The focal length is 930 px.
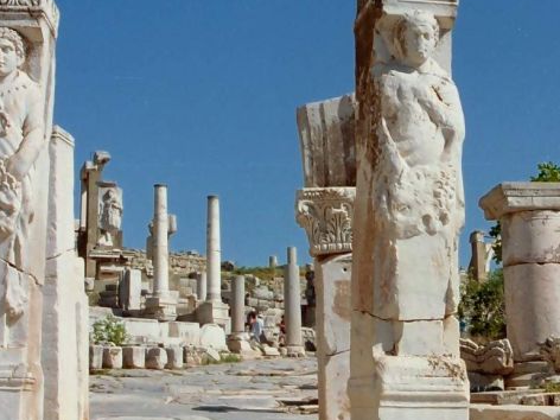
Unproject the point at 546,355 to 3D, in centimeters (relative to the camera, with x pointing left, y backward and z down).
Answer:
(-338, -1183, 185)

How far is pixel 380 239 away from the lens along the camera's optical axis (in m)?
4.67

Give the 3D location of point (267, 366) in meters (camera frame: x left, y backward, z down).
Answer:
(0.36, -26.86, 4.51)

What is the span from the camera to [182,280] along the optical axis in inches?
1767

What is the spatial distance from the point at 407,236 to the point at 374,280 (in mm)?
293

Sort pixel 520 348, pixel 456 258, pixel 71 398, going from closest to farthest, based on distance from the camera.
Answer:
pixel 456 258
pixel 71 398
pixel 520 348

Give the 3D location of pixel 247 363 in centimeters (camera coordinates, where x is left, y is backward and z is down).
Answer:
(98, -2778, 460)

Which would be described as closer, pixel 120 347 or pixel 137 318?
pixel 120 347

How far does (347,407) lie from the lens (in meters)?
7.99

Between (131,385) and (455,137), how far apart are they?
14.1m

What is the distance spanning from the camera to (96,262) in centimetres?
3492

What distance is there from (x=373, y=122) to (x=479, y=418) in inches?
76.9

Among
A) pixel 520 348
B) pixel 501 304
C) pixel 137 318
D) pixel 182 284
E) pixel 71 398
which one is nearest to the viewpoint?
pixel 71 398

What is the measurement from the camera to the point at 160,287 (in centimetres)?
3272

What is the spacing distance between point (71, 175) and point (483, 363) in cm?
702

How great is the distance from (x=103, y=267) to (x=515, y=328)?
24805mm

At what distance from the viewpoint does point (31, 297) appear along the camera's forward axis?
492 cm

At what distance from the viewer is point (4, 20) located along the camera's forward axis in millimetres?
5065

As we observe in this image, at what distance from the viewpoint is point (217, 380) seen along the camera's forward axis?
2034 cm

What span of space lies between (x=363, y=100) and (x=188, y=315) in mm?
30054

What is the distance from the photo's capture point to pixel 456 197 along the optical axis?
15.4ft

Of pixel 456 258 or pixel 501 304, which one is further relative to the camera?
pixel 501 304

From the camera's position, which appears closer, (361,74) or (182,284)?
(361,74)
